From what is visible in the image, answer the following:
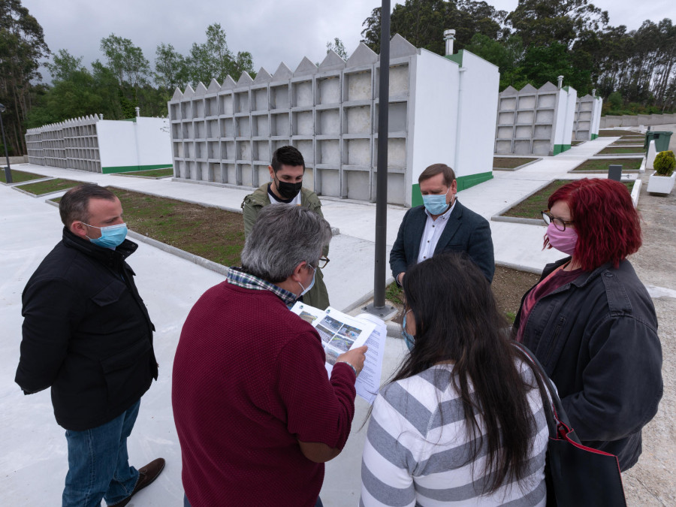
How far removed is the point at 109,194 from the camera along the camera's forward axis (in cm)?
209

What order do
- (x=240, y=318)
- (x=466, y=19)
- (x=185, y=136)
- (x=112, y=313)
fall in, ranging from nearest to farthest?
(x=240, y=318) < (x=112, y=313) < (x=185, y=136) < (x=466, y=19)

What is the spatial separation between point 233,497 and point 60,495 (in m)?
1.89

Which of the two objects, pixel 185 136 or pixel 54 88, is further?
pixel 54 88

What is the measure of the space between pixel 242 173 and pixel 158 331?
11.4 m

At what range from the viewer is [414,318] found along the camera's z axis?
1197 millimetres

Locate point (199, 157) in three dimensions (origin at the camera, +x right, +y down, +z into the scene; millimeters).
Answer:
(-6156, -4271, 16922)

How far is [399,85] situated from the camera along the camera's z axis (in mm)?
9992

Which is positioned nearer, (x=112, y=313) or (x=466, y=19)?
(x=112, y=313)

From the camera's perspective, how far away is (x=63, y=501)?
74.3 inches

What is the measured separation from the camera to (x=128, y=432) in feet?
7.00

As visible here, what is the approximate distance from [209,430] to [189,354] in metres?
0.24

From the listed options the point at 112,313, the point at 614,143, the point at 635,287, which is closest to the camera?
the point at 635,287

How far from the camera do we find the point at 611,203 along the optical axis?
1.57 m

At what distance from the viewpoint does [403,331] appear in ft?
4.88

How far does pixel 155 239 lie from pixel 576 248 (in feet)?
25.7

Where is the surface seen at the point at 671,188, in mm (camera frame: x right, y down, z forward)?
(10332, -1999, 11789)

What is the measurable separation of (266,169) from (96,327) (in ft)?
41.3

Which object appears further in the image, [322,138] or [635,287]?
[322,138]

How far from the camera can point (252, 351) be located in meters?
1.11

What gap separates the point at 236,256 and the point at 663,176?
12548 mm

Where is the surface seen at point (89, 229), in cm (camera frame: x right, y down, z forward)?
(-128, -12, 196)

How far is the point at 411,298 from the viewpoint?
122 cm
